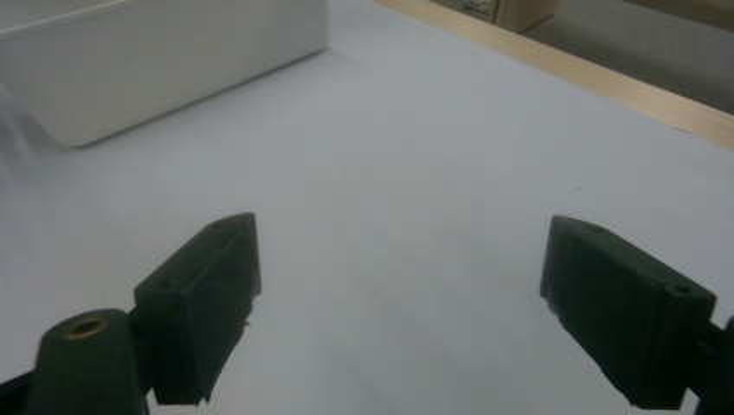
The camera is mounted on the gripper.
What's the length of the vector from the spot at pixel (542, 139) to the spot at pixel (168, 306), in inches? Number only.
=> 11.6
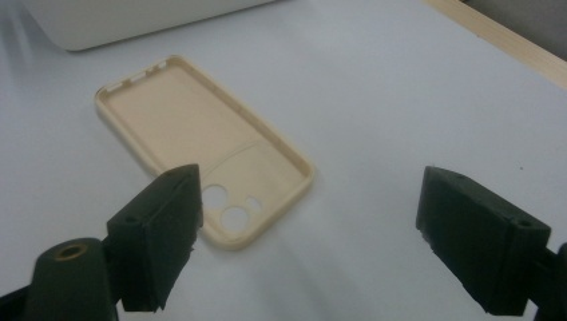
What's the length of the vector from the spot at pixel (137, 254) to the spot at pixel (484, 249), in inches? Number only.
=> 3.2
